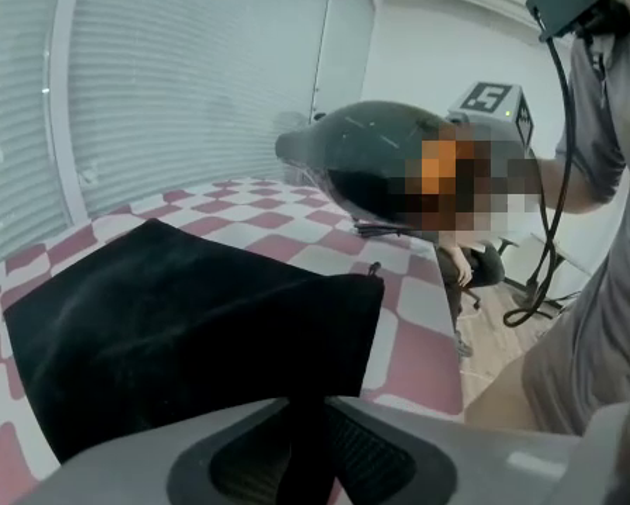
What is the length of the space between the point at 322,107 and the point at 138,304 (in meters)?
1.325

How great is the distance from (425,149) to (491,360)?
1.445 m

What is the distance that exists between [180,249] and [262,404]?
219 millimetres

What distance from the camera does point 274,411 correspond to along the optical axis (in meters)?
0.080

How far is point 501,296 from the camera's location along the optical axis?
64.23 inches

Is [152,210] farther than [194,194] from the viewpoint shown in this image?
No

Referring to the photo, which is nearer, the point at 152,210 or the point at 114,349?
the point at 114,349

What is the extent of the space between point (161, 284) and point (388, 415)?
0.217 meters

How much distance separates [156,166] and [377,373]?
1.913 ft

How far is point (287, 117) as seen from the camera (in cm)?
86.8

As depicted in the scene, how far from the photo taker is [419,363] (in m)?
0.143

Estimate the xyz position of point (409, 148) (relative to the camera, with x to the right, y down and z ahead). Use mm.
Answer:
(49, -55, 104)

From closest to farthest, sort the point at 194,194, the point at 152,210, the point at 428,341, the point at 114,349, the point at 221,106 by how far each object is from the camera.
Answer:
the point at 114,349 → the point at 428,341 → the point at 152,210 → the point at 194,194 → the point at 221,106

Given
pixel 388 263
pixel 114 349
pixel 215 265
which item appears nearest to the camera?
pixel 114 349

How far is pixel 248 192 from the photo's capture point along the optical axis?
1.762 feet

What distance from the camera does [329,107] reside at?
1.209 m

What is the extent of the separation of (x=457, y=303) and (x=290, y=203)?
0.949 metres

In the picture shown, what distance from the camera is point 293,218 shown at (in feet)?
1.296

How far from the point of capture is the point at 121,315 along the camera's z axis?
13.8 centimetres

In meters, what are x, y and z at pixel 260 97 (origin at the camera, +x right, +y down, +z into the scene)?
(-0.180, -0.552, 0.678)

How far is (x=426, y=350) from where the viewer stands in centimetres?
15.6

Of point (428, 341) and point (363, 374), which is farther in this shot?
point (428, 341)

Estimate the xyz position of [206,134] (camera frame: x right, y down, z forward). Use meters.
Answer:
(-0.292, -0.337, 0.528)
